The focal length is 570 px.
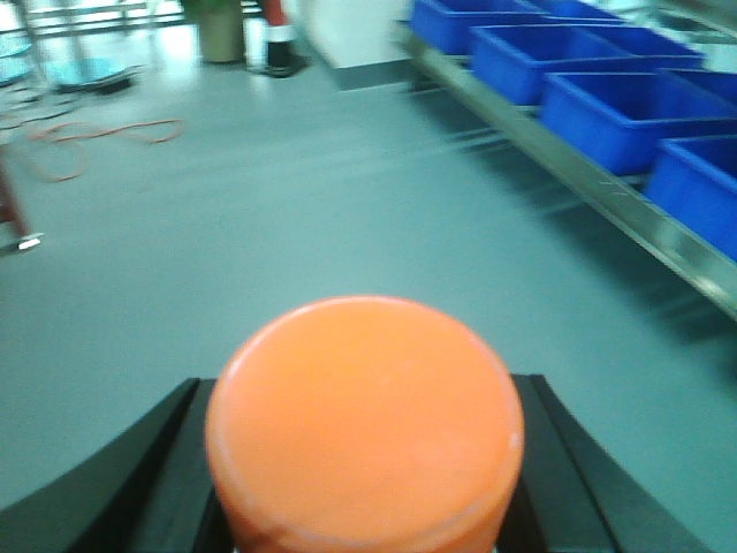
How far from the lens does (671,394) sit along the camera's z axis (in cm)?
140.7

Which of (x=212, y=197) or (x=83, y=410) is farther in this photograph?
(x=212, y=197)

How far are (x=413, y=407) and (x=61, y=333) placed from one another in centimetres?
161.8

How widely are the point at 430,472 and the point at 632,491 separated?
0.035 metres

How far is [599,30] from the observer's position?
2.121m

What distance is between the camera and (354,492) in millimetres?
87

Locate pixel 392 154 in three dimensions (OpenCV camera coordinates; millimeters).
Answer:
(143, -379, 2220)

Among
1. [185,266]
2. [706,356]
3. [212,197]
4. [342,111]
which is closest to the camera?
[706,356]

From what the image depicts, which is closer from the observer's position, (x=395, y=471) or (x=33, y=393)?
(x=395, y=471)

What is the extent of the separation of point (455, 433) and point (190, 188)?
6.646ft

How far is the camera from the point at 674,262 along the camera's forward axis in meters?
1.386

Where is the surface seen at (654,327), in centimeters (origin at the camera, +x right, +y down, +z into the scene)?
(81.9, 20.8, 157.5)

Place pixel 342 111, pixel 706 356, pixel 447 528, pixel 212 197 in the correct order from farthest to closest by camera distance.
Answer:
pixel 342 111 > pixel 212 197 > pixel 706 356 > pixel 447 528

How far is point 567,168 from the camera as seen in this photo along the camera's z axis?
1.647 meters

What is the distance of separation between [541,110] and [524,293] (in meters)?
0.569

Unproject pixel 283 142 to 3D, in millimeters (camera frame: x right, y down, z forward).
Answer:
(-286, -439, 2277)

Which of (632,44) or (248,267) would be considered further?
(632,44)

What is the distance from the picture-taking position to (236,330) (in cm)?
152.5

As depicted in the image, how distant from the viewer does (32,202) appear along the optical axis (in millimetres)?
1932

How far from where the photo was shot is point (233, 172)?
2098 mm

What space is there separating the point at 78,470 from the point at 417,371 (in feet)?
0.196

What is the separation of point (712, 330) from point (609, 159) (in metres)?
0.549

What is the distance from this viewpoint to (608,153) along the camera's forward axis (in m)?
1.541
